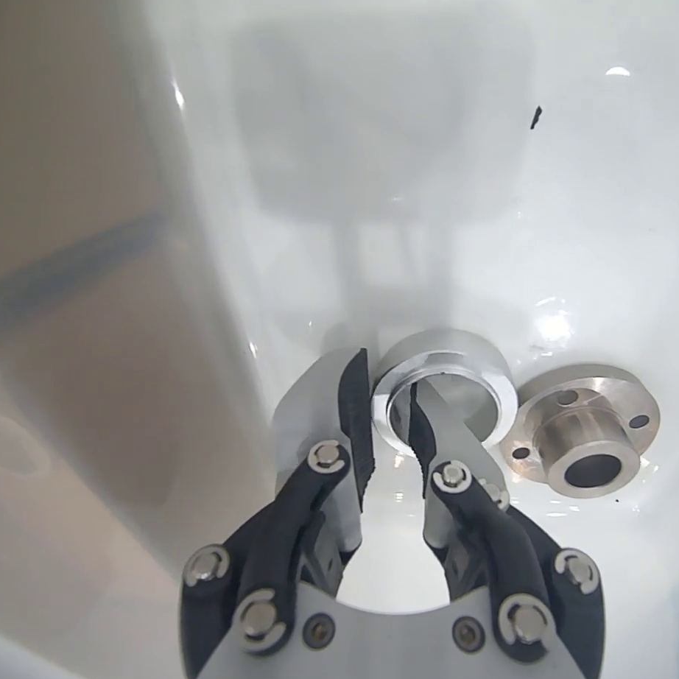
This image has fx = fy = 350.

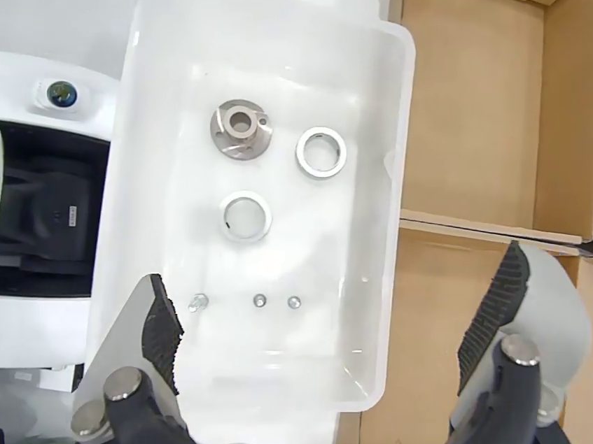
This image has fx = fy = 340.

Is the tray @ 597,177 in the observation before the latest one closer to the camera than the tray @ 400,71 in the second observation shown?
yes
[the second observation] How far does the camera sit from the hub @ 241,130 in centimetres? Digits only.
31.0
